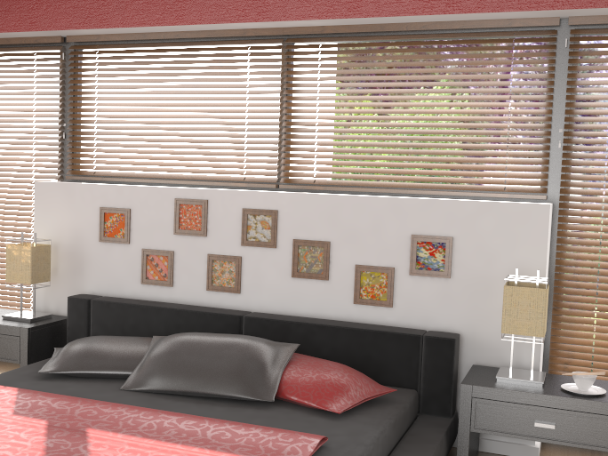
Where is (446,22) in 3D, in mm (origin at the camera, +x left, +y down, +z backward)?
(-723, -1043, -4052)

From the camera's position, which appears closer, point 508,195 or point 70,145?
point 508,195

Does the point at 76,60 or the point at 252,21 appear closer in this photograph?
the point at 252,21

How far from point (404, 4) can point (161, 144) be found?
164 cm

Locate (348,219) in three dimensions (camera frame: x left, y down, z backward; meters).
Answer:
(-0.22, -0.04, -4.00)

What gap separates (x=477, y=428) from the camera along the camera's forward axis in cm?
340

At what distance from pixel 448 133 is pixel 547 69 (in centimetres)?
56

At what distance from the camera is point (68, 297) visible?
14.3 feet

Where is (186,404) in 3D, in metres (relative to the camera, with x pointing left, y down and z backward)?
(0.50, 0.74, -3.29)

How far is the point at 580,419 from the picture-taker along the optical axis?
3.26 metres

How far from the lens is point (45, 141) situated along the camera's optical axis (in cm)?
494

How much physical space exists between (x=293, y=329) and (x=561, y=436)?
1328mm

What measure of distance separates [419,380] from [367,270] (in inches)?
23.6

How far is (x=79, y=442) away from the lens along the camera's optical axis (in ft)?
8.57

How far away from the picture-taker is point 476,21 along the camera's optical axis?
4.00 meters

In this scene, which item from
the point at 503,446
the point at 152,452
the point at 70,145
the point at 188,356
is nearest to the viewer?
the point at 152,452

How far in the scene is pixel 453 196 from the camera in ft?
13.5

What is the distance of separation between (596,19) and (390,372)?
1947 mm

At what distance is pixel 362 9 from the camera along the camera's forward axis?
13.2ft

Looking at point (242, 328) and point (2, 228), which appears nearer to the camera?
point (242, 328)

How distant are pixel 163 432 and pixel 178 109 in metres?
2.30

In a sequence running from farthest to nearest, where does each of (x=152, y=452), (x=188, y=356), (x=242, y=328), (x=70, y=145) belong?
(x=70, y=145) > (x=242, y=328) > (x=188, y=356) > (x=152, y=452)

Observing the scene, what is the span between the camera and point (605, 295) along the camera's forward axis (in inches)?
153
